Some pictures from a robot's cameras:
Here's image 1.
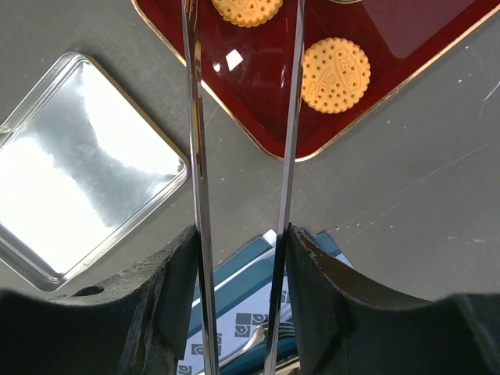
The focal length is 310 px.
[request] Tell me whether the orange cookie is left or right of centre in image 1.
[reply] right
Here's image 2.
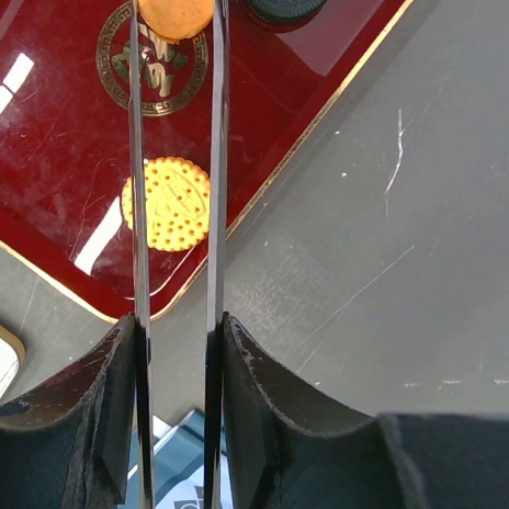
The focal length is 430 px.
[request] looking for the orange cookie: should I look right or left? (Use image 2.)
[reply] left
